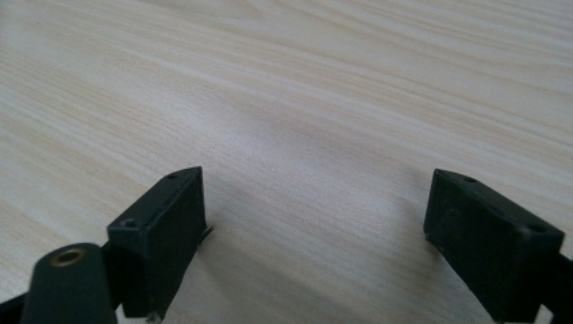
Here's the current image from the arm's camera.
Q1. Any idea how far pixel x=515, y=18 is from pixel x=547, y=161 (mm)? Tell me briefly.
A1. 84 mm or so.

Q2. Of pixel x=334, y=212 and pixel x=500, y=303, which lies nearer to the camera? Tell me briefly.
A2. Pixel x=500, y=303, by the look of it.

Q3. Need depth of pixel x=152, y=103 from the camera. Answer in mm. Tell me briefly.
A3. Somewhere near 129 mm.

